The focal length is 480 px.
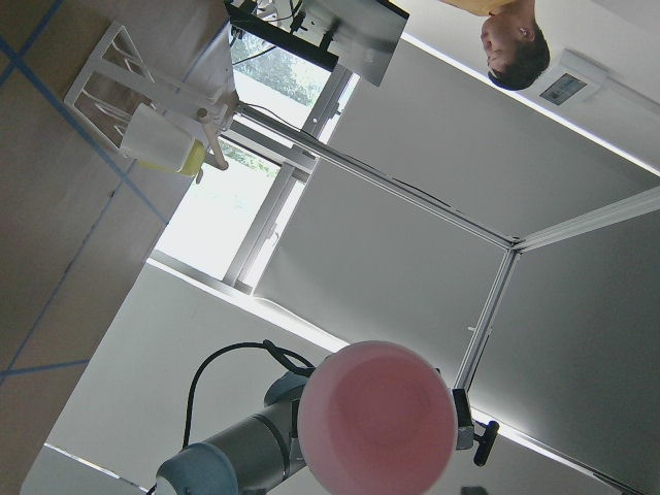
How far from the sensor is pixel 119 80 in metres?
0.644

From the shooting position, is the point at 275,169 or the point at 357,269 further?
the point at 275,169

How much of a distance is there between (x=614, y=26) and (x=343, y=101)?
144.2cm

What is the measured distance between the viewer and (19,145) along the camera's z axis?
23.15 inches

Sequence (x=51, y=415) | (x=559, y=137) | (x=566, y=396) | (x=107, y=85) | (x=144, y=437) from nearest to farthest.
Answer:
(x=107, y=85) < (x=51, y=415) < (x=144, y=437) < (x=566, y=396) < (x=559, y=137)

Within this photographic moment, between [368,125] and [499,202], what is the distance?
2.882 ft

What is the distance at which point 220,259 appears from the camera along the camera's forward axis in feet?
8.925

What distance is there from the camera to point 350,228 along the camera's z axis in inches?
102.92

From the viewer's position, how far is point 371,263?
2.593 metres

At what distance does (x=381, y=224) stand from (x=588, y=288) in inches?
48.46

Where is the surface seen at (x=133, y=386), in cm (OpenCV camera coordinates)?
(-94.9, 65.5, 230.9)

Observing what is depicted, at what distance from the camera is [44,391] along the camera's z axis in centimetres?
102.3

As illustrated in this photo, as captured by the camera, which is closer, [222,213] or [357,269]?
[357,269]

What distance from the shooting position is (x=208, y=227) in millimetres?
2738

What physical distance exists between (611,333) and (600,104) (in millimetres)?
1256

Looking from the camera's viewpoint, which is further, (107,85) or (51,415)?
(51,415)

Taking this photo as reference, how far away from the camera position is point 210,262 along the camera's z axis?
2713 mm

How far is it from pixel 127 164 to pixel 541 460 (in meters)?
2.566

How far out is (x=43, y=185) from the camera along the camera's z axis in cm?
67.7

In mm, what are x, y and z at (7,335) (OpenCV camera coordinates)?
(-522, 138, 772)

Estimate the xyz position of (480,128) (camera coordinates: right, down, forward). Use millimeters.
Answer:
(877, -715, 2813)

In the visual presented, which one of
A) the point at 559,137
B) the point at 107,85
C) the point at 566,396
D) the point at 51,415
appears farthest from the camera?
the point at 559,137

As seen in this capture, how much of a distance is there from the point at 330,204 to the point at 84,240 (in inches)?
71.91
